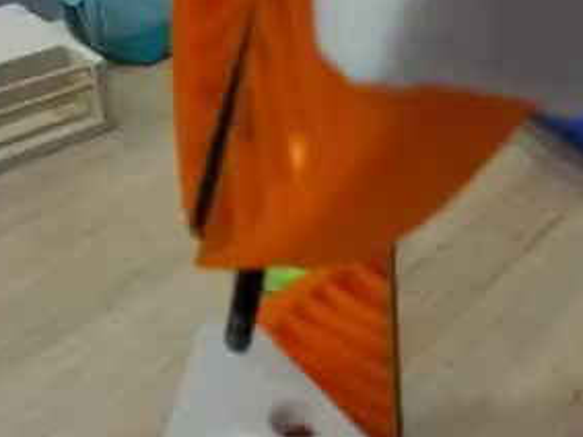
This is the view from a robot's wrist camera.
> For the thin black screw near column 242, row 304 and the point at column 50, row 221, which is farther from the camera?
The point at column 50, row 221.
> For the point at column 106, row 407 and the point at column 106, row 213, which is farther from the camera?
The point at column 106, row 213.
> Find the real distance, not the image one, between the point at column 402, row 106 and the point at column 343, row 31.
1.1 centimeters.
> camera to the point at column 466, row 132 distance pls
9.3 centimeters.
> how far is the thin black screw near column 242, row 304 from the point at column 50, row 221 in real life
35.8 centimeters.
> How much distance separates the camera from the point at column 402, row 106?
8.9 centimeters.
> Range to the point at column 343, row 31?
8.6 centimeters.
